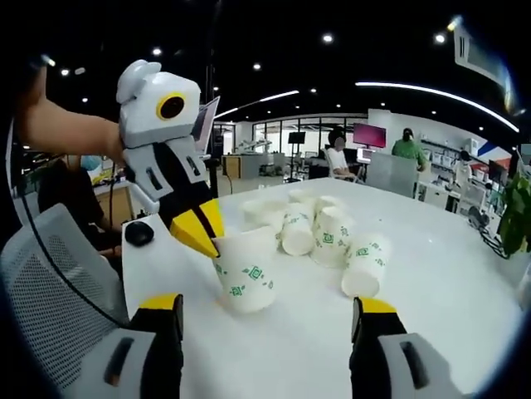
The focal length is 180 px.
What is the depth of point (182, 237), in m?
0.132
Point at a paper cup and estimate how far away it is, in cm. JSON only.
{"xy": [244, 263], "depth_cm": 14.7}
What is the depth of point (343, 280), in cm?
19.7
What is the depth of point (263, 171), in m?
5.295
